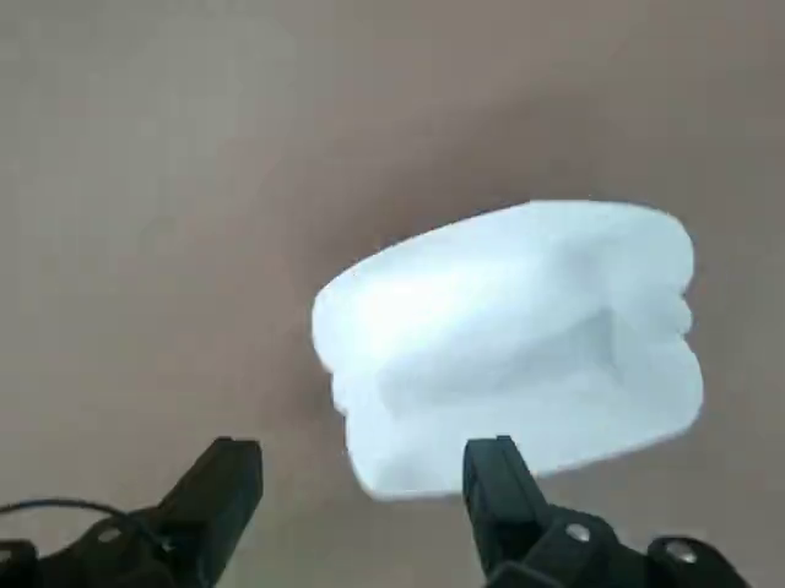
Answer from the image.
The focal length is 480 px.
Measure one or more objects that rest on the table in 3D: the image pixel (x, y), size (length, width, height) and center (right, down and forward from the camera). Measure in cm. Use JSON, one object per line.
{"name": "white plastic container", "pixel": [558, 328], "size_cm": [15.3, 11.3, 4.5], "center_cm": [5.0, 1.9, 20.4]}

